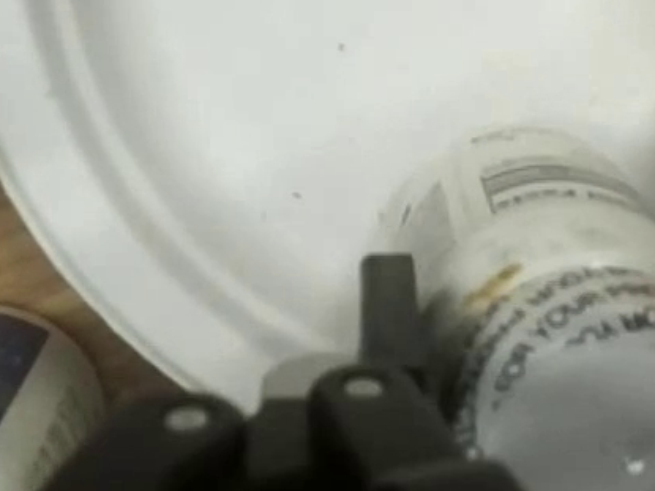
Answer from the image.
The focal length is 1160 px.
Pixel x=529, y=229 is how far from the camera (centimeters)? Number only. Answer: 16.0
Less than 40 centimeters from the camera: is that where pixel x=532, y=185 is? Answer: yes
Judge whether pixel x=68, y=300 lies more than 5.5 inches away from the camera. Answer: yes
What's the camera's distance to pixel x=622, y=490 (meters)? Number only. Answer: 0.148
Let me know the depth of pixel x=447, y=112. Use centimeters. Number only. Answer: 22.4
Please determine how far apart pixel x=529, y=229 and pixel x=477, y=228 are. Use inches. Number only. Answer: 0.4
